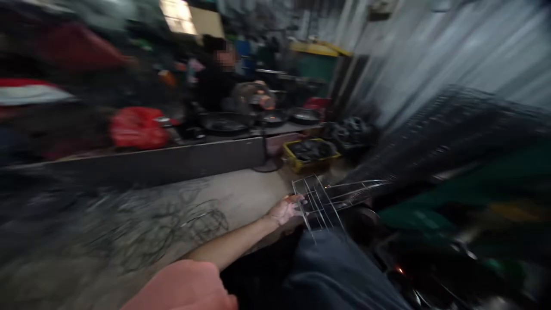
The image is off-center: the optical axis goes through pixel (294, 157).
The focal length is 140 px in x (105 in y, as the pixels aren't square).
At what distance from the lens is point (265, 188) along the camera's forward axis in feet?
3.965

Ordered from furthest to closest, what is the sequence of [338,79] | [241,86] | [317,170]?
[338,79]
[317,170]
[241,86]

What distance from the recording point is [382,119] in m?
1.430

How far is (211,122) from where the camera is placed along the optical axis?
111.8cm

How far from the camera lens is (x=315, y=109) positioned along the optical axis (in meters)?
1.678

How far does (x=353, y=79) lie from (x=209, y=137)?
1.668 metres

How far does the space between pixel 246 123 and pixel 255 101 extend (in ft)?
1.353

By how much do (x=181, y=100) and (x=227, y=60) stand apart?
72.1 cm

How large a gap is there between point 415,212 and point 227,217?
1.172m

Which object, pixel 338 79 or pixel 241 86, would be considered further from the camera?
pixel 338 79

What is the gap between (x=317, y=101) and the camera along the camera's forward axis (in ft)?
5.460

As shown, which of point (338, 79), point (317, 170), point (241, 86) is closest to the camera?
point (241, 86)

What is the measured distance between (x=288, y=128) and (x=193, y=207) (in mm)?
1114

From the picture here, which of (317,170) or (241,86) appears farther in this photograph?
(317,170)

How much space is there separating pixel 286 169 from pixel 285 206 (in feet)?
3.246

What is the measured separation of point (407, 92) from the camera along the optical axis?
1182 mm

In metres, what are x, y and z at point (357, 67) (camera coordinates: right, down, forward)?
(0.663, -1.268, 1.443)

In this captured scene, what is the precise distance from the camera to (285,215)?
356 millimetres

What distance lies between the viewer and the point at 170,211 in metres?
0.923

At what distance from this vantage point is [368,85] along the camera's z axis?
1.445 metres

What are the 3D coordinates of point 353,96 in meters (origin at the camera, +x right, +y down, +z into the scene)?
(0.662, -0.900, 1.526)

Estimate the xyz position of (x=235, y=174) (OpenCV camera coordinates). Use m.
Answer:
(-0.537, 0.203, 1.234)
